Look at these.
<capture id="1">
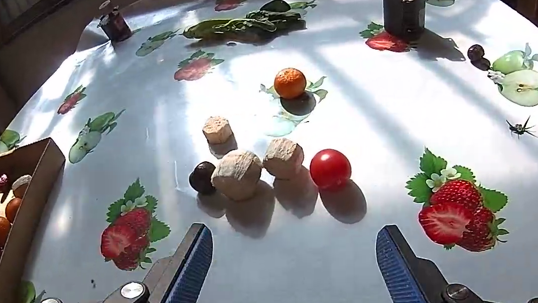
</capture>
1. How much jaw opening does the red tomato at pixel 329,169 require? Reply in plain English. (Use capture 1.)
The red tomato at pixel 329,169 has a width of 1.2 inches.
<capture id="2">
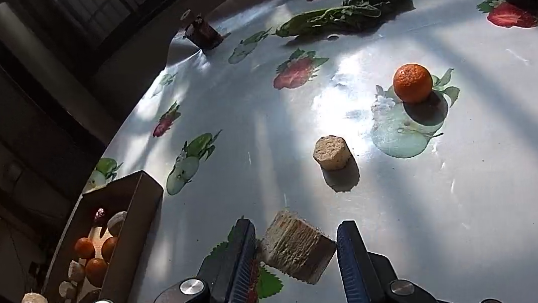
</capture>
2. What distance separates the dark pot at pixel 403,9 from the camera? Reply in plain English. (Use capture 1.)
The camera is separated from the dark pot at pixel 403,9 by 13.4 inches.
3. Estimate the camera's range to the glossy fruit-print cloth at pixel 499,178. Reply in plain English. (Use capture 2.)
From the lens, the glossy fruit-print cloth at pixel 499,178 is about 6.3 inches away.
